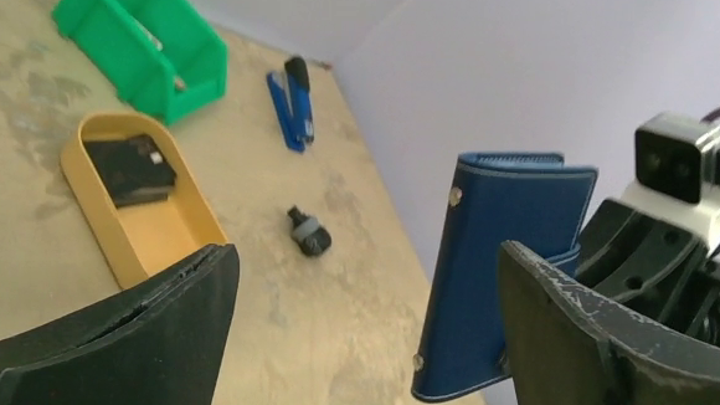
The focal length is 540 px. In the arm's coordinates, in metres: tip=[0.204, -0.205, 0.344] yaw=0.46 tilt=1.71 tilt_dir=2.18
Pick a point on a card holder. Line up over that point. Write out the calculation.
Card holder: pixel (519, 196)
Spot straight below the gripper: below the picture
Error right in the picture ≈ 0.060 m
Error up in the picture ≈ 0.058 m
Picture right, in the arm's axes = (cos(yaw), sin(yaw)) = (cos(0.46), sin(0.46)) = (0.896, 0.444)
Picture up, in the arm's axes = (-sin(yaw), cos(yaw)) = (-0.444, 0.896)
Move = error right × picture right + error up × picture up = 0.060 × (0.896, 0.444) + 0.058 × (-0.444, 0.896) = (0.028, 0.079) m
Goal = tip + move = (0.204, -0.205) + (0.028, 0.079) = (0.232, -0.126) m
Length of the move = √(0.028² + 0.079²) = 0.084 m
Already lined up (within 0.02 m)? 0.084 ≥ 0.02, so no
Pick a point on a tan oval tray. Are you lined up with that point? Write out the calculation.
Tan oval tray: pixel (150, 234)
Spot straight below the gripper: below the picture
Error right in the picture ≈ 0.024 m
Error up in the picture ≈ 0.267 m
Picture right, in the arm's axes = (cos(yaw), sin(yaw)) = (cos(0.46), sin(0.46)) = (0.896, 0.444)
Picture up, in the arm's axes = (-sin(yaw), cos(yaw)) = (-0.444, 0.896)
Move = error right × picture right + error up × picture up = 0.024 × (0.896, 0.444) + 0.267 × (-0.444, 0.896) = (-0.097, 0.250) m
Goal = tip + move = (0.204, -0.205) + (-0.097, 0.250) = (0.107, 0.045) m
Length of the move = √((-0.097)² + 0.250²) = 0.268 m
Lined up (within 0.02 m)? 0.268 ≥ 0.02, so no
